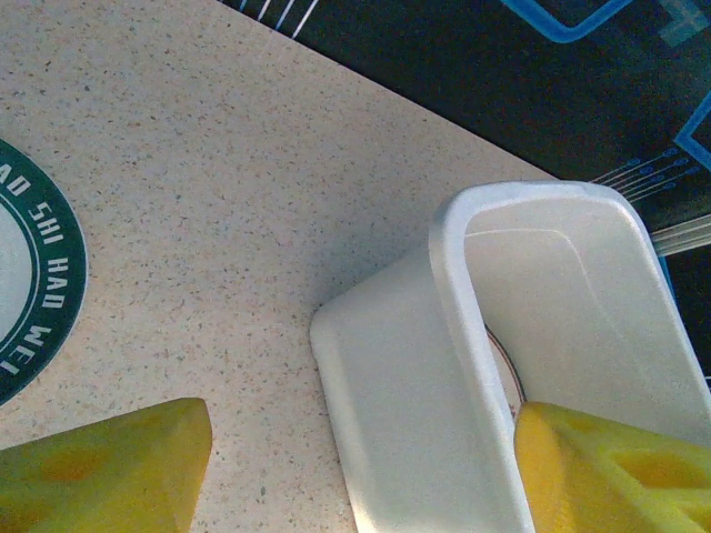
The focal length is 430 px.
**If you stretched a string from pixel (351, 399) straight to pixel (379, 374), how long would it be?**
~4.2 cm

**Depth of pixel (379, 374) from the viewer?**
~26.2 cm

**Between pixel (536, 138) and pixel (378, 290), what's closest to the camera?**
pixel (378, 290)

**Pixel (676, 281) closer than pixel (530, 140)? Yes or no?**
no

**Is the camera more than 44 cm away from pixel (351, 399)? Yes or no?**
no

